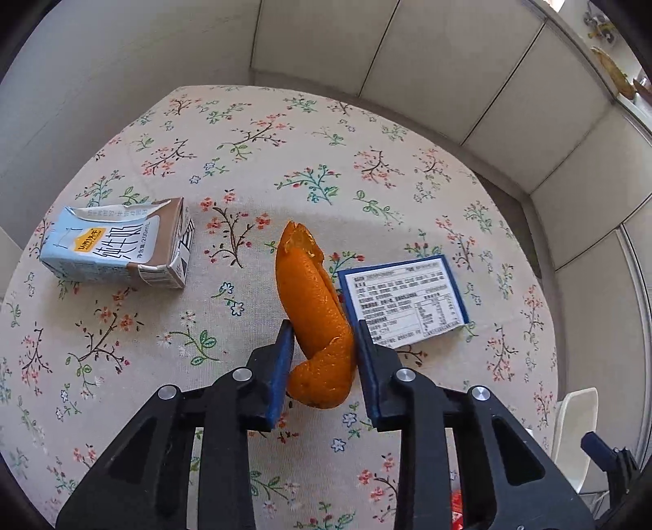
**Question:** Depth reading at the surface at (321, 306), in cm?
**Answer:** 11

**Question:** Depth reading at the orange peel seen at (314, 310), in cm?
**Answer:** 11

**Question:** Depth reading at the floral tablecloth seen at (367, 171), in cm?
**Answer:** 22

